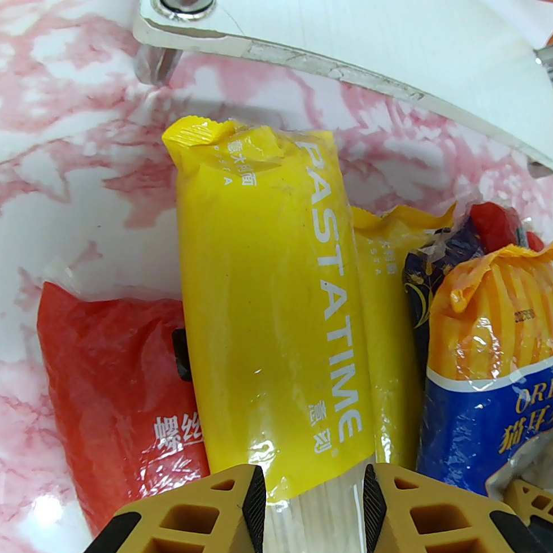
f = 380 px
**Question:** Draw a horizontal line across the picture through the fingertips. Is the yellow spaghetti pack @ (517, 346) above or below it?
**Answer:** The yellow spaghetti pack @ (517, 346) appears above the fingertips in the picture.

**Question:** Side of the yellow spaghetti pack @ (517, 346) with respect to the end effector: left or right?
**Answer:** For alignment with the yellow spaghetti pack @ (517, 346), the direction of travel is right.

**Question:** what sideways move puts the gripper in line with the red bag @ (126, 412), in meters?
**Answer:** Centering the tool tip on the red bag @ (126, 412) calls for a sideways translation of 0.06 m left.

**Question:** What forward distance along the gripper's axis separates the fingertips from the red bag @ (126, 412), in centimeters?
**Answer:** The axial distance from the jaws to the red bag @ (126, 412) is 3 cm.

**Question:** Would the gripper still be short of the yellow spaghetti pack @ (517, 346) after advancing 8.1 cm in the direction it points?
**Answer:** No.

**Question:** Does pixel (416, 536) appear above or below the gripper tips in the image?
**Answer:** In the image, pixel (416, 536) is below the gripper tips.

